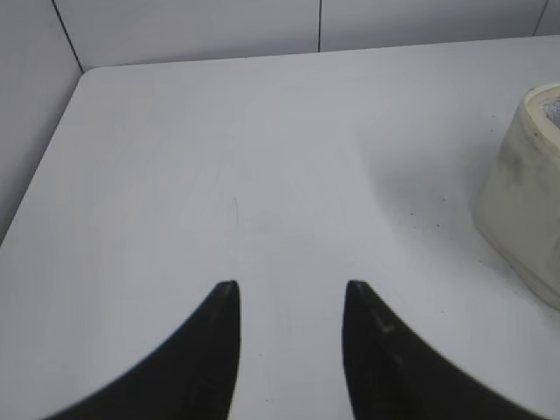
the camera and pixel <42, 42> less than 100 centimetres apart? yes
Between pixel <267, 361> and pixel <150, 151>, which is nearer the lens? pixel <267, 361>
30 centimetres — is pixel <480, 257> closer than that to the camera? no
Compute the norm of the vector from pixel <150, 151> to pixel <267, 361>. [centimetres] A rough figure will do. 32 centimetres
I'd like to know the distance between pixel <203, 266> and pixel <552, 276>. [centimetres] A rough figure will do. 32 centimetres
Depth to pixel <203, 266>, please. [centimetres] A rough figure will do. 43 centimetres
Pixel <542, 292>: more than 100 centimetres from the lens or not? no
